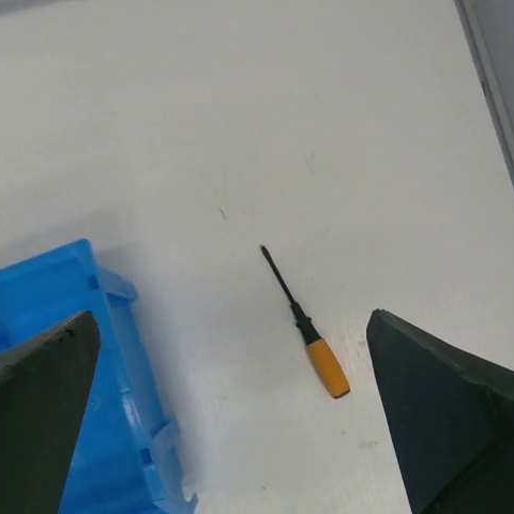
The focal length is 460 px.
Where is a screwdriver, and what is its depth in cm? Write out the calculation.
Location: (327, 366)
Opposite edges: (263, 255), (344, 396)
Apparent size = √((344 - 263)² + (396 - 255)²) = 163 px
Physical size ≈ 15.7 cm
Depth = focal length · physical size / apparent size = 460 · 15.7 / 163 = 44.3 cm
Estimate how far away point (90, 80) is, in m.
0.53
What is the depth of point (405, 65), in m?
0.51
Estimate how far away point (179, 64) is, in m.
0.53
